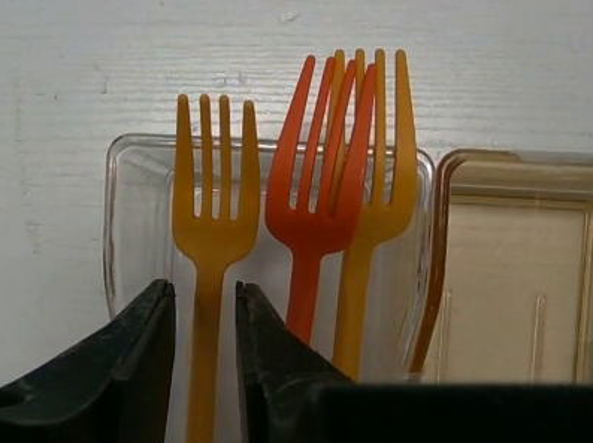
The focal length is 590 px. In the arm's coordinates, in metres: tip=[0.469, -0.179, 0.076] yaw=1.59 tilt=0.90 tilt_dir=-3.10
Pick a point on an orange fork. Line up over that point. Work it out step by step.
Orange fork: pixel (314, 233)
Going straight down, the gripper lands at: (205, 294)
Gap right in the picture ≈ 0.027 m
Gap up in the picture ≈ 0.016 m
Picture right, in the arm's axes = (cos(yaw), sin(yaw)) = (cos(1.59), sin(1.59)) = (-0.019, 1.000)
Picture up, in the arm's axes = (-sin(yaw), cos(yaw)) = (-1.000, -0.019)
Move = gap right * picture right + gap up * picture up = 0.027 * (-0.019, 1.000) + 0.016 * (-1.000, -0.019) = (-0.017, 0.027) m
Target = tip + move = (0.469, -0.179) + (-0.017, 0.027) = (0.452, -0.152) m
Length of the move = sqrt((-0.017)^2 + 0.027^2) = 0.032 m
Lined up before the move (within 0.02 m)? 0.032 >= 0.02, so no
